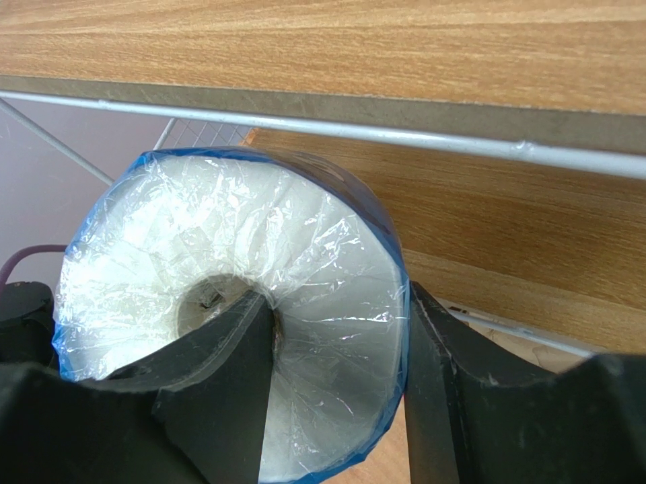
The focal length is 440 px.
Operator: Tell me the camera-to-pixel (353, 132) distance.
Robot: 9.5 cm
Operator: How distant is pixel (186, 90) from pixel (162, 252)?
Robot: 4.5 cm
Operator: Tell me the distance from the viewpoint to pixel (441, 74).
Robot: 7.9 cm
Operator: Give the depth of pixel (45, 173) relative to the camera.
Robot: 59.1 cm
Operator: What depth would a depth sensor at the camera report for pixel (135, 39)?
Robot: 12.9 cm
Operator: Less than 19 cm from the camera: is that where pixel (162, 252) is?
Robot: yes
